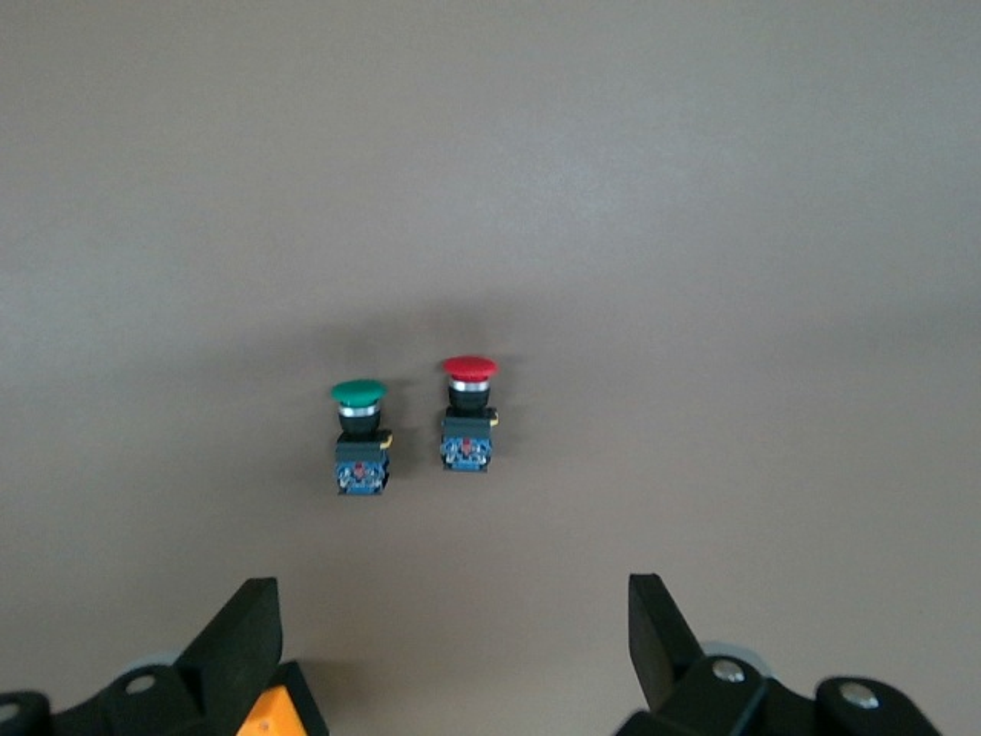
Measured left/right from the fingertips, the green-capped button located at x=359, y=394 sits 3.2 in left.
Distance from the claw tips to the red button located at x=471, y=368 is estimated at 10.1 in.
The green-capped button located at x=359, y=394 lies ahead of the gripper tips, along the gripper axis, by 10.0 in.
